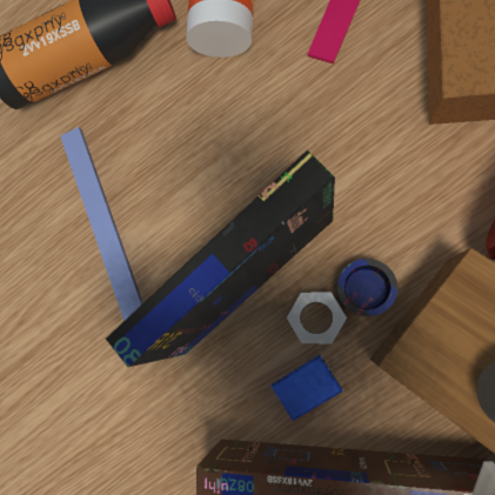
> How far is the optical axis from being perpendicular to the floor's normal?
approximately 78°
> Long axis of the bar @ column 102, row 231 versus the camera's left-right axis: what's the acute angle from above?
approximately 68°
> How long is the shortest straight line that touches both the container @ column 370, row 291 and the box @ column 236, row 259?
approximately 3 centimeters
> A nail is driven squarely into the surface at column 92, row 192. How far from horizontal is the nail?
approximately 90°
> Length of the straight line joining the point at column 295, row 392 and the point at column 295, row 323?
approximately 4 centimeters
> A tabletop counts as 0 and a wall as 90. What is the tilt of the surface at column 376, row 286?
approximately 0°
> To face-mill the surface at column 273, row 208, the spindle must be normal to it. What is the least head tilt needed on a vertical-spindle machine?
approximately 0°
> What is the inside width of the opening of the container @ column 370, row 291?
approximately 3 centimeters
